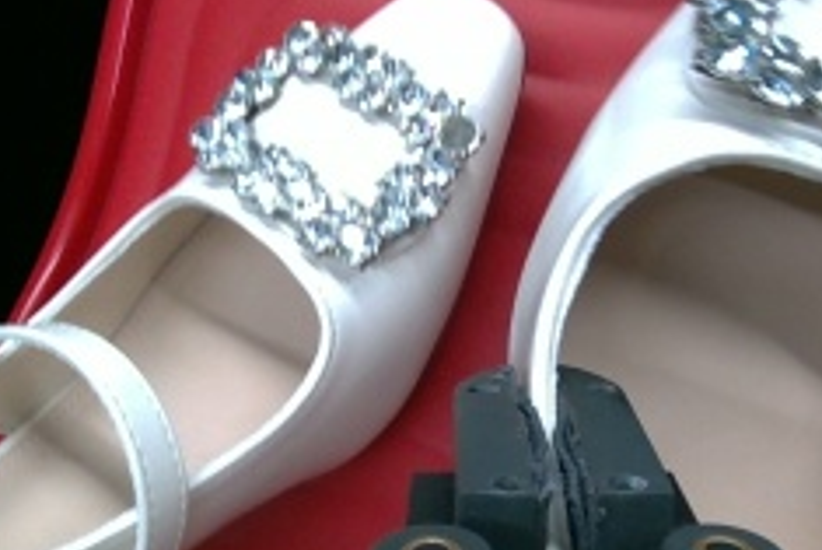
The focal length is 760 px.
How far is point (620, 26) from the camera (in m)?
0.167
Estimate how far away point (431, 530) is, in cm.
7.7
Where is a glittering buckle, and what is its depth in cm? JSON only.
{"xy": [344, 225], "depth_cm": 14.3}
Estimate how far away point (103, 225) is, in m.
0.225
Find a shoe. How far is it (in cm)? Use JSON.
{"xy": [232, 341], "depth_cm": 18.1}
